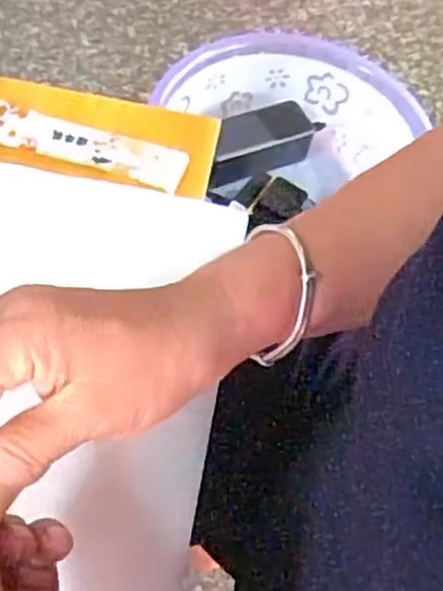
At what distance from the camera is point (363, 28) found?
1.28 meters

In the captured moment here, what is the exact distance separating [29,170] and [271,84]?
46.7cm

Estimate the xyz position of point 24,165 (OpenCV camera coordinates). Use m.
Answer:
(-0.121, -0.080, 0.426)

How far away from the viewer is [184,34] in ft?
3.95

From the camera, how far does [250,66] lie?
0.80 meters

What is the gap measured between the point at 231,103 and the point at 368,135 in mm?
161

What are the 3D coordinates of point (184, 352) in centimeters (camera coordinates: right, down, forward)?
(-1.5, 2.1, 26.8)

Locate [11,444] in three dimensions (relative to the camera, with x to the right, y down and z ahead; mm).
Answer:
(-74, 52, 245)

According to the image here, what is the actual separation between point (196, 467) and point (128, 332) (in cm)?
11.9

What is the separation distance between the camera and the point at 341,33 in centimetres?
127.0

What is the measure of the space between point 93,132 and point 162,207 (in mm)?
67

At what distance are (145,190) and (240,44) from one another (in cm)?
41.0

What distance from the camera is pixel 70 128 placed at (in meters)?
0.44

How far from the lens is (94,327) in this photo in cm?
24.8

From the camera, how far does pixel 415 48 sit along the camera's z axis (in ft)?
4.16

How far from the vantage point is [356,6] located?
1.30 m

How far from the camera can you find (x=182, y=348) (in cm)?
26.7

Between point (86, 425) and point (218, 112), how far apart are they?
64.0 centimetres
